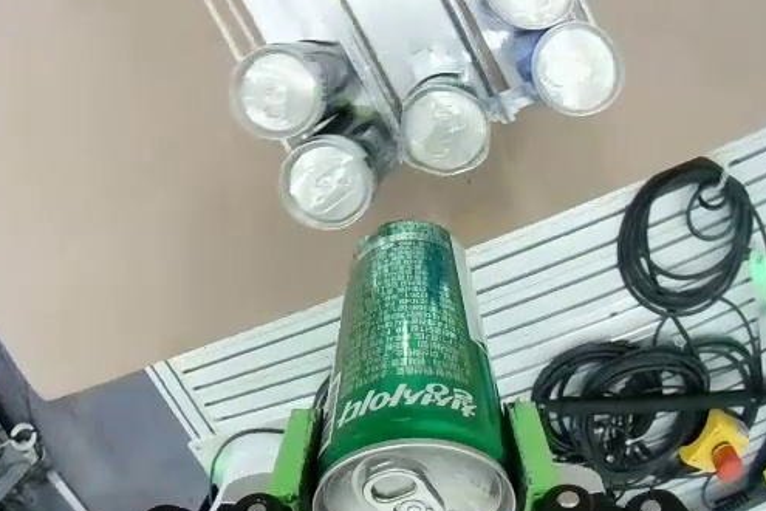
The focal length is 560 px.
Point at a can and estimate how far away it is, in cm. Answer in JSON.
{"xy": [412, 493], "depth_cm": 11.7}
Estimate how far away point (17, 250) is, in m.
0.584
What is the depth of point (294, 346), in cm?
71.8
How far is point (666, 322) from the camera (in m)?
0.593
